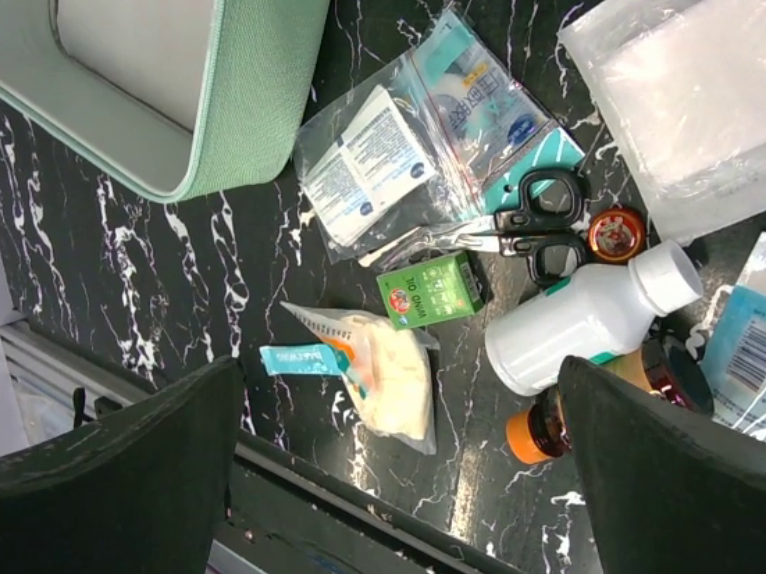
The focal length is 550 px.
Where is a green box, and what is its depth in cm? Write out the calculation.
Pixel: (433, 291)
Edges: (422, 262), (440, 321)
Span in the image = sqrt((440 - 422)**2 + (321 - 262)**2) = 62 px
Real span ~ 3.6 cm
Distance from the camera = focal length * real span / span in the image = 550 * 3.6 / 62 = 31.9 cm
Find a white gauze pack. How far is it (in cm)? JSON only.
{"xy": [718, 79], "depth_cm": 21.6}
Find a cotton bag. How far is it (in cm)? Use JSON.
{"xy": [391, 392], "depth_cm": 36.5}
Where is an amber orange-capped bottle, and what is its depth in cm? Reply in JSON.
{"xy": [551, 427], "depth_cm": 28.4}
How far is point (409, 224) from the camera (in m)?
0.31
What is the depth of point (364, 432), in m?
0.41
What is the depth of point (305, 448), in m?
0.45
